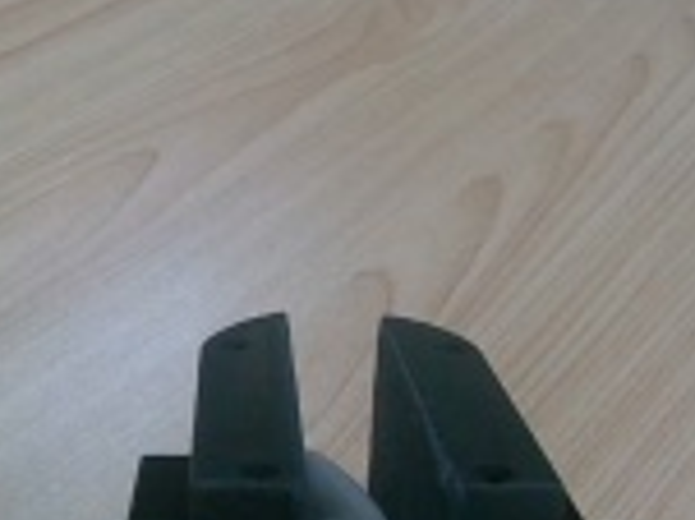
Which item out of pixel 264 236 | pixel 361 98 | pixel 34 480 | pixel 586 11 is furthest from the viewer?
pixel 586 11

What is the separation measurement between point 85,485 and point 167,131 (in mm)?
101

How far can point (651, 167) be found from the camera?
298 millimetres

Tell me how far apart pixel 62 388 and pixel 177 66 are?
0.106m

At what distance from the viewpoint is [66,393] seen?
20.5 centimetres

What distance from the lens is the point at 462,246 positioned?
0.853 ft

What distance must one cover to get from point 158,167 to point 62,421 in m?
0.076

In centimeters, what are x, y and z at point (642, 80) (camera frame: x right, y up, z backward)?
(8.9, 5.4, -32.1)

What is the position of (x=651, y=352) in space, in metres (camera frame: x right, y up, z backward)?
(0.074, -0.023, -0.255)

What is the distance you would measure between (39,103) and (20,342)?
73mm

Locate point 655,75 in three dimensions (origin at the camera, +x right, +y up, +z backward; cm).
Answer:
(9.3, 5.6, -32.4)

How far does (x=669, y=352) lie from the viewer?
257mm

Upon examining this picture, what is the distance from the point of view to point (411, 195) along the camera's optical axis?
10.50 inches

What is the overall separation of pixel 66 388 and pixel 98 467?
0.019m

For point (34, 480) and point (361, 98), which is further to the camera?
point (361, 98)

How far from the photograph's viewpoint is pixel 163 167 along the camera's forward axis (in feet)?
0.822

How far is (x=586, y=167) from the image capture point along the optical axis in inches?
11.44

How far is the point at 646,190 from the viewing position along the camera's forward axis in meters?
0.291

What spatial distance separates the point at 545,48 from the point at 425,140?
6.3 cm

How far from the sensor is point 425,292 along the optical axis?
248 millimetres

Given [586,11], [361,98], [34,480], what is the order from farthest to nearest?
[586,11]
[361,98]
[34,480]

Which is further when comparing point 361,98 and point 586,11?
point 586,11
